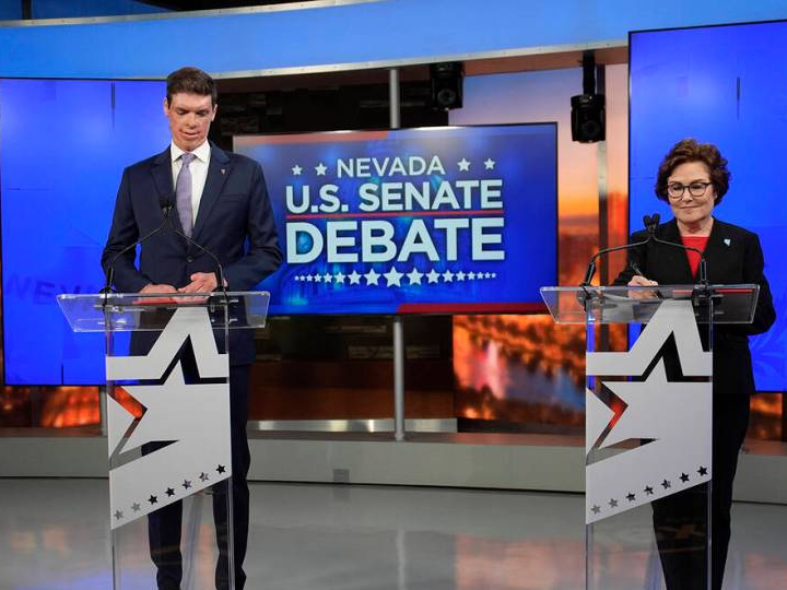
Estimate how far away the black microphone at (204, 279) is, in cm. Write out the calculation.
Edge pixels: (201, 245), (201, 302)
True span across the line of sight: about 15.1 cm
Span in pixels = 302 - 245 = 57 px
Focal length: about 1080 px
Distance from the camera = focal length * true span / span in pixels = 1080 * 15.1 / 57 = 286.1 cm
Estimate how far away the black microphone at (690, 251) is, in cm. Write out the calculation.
Edge pixels: (645, 218), (701, 273)
True span across the line of sight: about 19.7 cm
Span in pixels = sqrt((701 - 645)^2 + (273 - 218)^2) = 78 px
Distance from the camera = focal length * true span / span in pixels = 1080 * 19.7 / 78 = 272.8 cm
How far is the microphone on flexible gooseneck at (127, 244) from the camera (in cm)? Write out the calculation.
Edge pixels: (120, 193), (171, 293)
True span across the line of sight: about 28.6 cm
Span in pixels = sqrt((171 - 120)^2 + (293 - 193)^2) = 112 px
Distance from the camera = focal length * true span / span in pixels = 1080 * 28.6 / 112 = 275.8 cm
